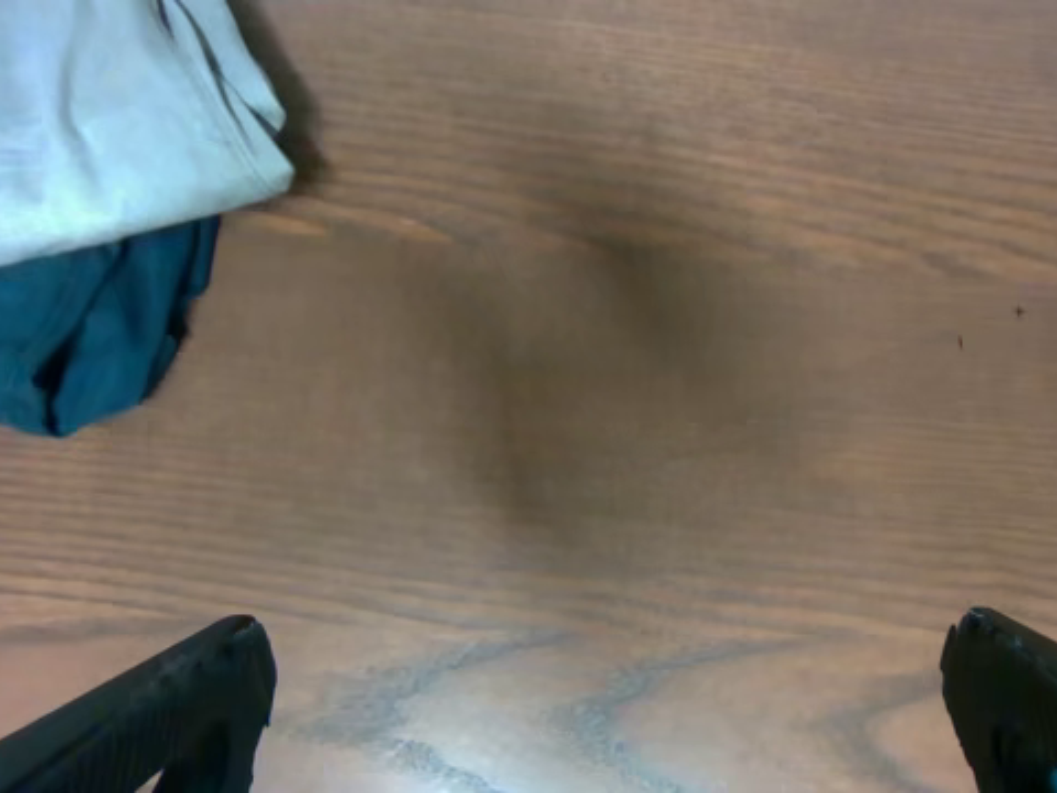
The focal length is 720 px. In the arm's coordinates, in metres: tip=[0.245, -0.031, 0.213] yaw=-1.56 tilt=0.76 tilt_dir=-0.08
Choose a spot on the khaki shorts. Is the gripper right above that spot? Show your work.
Khaki shorts: at (56, 111)
Going straight down, the gripper lands at: (559, 628)
Gap right in the picture ~ -0.214 m
Gap up in the picture ~ 0.198 m
Picture right, in the arm's axes = (cos(yaw), sin(yaw)) = (cos(-1.56), sin(-1.56)) = (0.011, -1.000)
Picture up, in the arm's axes = (-sin(yaw), cos(yaw)) = (1.000, 0.011)
Move = gap right * picture right + gap up * picture up = -0.214 * (0.011, -1.000) + 0.198 * (1.000, 0.011) = (0.196, 0.216) m
Target = tip + move = (0.245, -0.031) + (0.196, 0.216) = (0.441, 0.185) m
Distance to move = sqrt(0.196**2 + 0.216**2) = 0.292 m
Lined up (within 0.02 m)? 0.292 >= 0.02, so no
